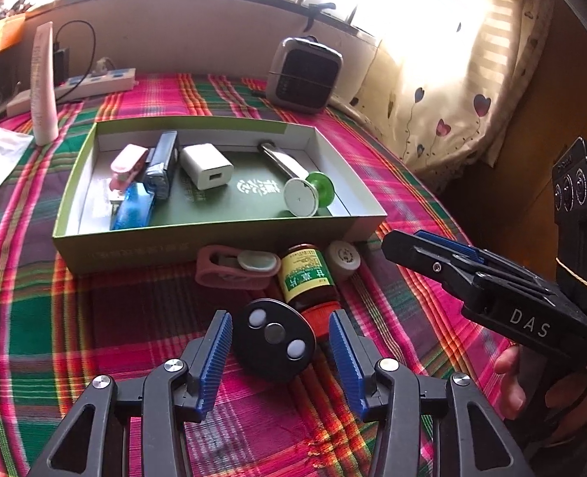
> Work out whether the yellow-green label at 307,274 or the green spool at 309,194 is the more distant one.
The green spool.
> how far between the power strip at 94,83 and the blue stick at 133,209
About 33.6 centimeters.
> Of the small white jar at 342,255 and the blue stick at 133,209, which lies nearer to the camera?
The blue stick.
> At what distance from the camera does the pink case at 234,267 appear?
About 14.0 centimeters.
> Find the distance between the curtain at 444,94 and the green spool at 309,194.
About 60.8 centimeters.
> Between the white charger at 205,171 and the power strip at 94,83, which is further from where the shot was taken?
The power strip.
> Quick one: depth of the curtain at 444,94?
About 50.4 centimeters.
